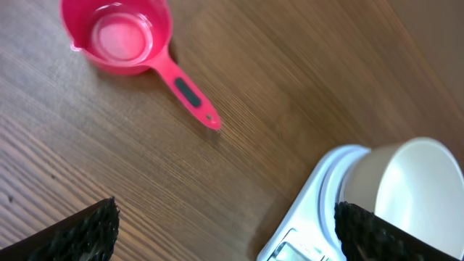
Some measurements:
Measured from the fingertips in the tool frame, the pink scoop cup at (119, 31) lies 11.6 cm left, 5.9 cm up and 19.1 cm forward.
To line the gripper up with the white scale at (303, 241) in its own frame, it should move 8.7 cm right and 17.5 cm down.
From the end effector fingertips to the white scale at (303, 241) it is 23.3 cm.
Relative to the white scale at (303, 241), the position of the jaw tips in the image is higher.
